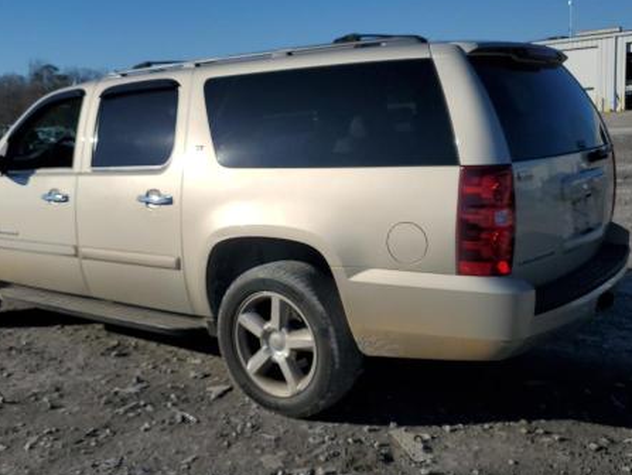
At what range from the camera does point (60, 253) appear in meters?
4.87

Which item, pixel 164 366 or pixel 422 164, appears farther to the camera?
pixel 164 366

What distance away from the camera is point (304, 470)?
11.0 ft

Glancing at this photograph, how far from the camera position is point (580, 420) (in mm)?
3862

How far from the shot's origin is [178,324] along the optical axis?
436 cm

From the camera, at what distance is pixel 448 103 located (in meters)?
3.43

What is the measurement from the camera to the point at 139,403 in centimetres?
415

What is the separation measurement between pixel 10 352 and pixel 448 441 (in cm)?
318

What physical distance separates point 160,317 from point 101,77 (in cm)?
174

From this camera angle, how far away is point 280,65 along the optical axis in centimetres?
401

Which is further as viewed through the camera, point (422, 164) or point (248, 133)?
point (248, 133)

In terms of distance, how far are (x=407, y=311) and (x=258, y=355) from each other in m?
0.94

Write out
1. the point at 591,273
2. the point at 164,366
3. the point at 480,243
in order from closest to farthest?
the point at 480,243, the point at 591,273, the point at 164,366

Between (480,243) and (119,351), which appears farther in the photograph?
(119,351)

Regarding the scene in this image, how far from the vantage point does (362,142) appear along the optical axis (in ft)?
11.9

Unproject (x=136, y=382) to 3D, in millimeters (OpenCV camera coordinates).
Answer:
(-1104, 892, 4484)

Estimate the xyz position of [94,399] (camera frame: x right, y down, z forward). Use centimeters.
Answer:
(-129, 94, 423)

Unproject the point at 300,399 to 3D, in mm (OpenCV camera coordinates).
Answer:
(-81, 833, 3812)

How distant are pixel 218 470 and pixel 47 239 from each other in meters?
2.34

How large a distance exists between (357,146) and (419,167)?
0.37m

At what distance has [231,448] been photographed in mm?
3585

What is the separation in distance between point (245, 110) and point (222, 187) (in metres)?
0.46

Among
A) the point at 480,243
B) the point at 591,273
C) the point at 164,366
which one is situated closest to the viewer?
the point at 480,243
